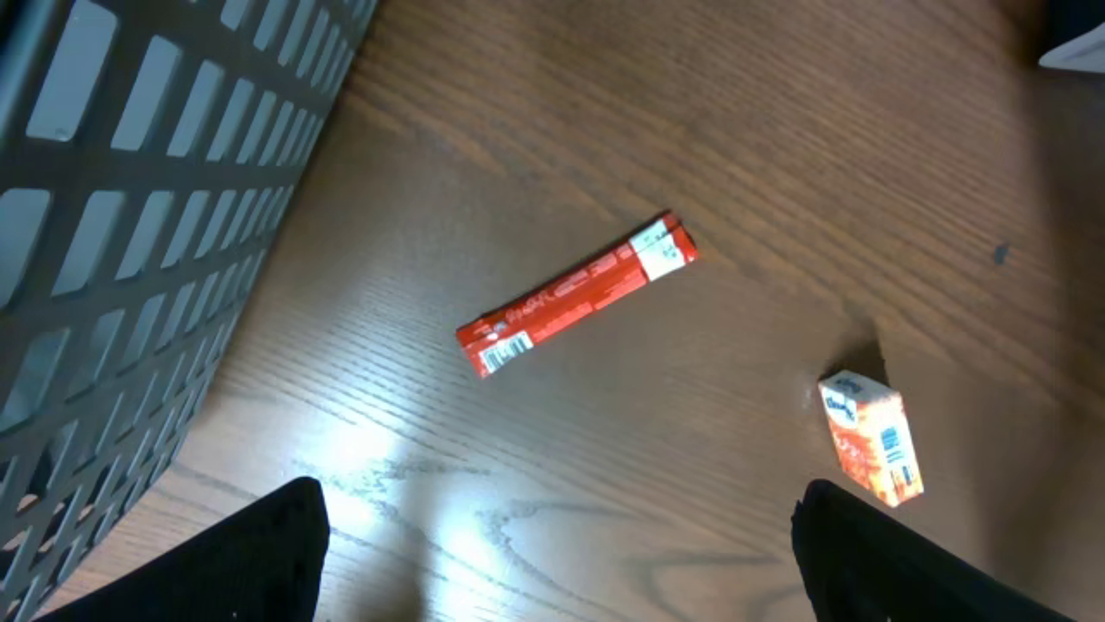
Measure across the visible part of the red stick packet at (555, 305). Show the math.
True size ≈ 15.8 cm
Endpoints: (468, 355), (686, 233)
Size in pixels = √((686 - 468)² + (355 - 233)²) = 250 px
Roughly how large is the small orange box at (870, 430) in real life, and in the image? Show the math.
True size ≈ 8.6 cm
Endpoints: (854, 373), (891, 506)
Size in pixels = √((891 - 854)² + (506 - 373)²) = 138 px
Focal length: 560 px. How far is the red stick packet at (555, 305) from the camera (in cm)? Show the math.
Distance = focal length · true size / size in pixels = 560 · 15.8 / 250 = 35.4 cm
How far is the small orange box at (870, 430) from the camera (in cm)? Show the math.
Distance = focal length · true size / size in pixels = 560 · 8.6 / 138 = 34.9 cm
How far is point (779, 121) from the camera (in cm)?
35.4
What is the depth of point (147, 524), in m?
0.357
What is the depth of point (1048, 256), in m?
0.391
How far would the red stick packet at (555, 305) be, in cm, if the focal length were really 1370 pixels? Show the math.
Distance = focal length · true size / size in pixels = 1370 · 15.8 / 250 = 86.6 cm
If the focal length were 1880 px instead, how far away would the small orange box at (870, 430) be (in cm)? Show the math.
Distance = focal length · true size / size in pixels = 1880 · 8.6 / 138 = 117.2 cm
